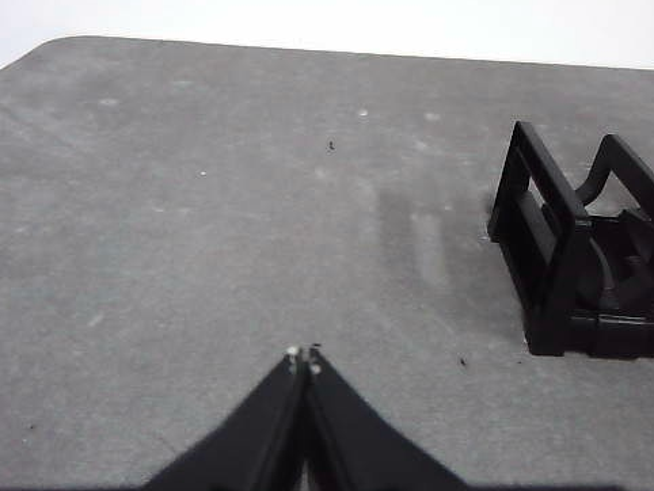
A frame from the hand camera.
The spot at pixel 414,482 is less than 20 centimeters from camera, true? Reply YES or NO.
YES
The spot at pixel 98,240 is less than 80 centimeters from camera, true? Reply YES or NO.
YES
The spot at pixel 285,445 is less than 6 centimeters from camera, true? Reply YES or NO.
NO
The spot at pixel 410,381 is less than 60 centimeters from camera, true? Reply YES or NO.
YES
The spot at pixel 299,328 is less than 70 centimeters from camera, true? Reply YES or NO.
YES
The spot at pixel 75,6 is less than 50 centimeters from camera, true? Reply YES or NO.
NO
